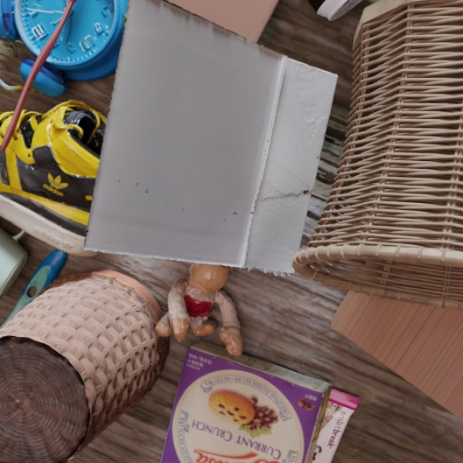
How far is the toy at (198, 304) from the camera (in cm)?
78.1
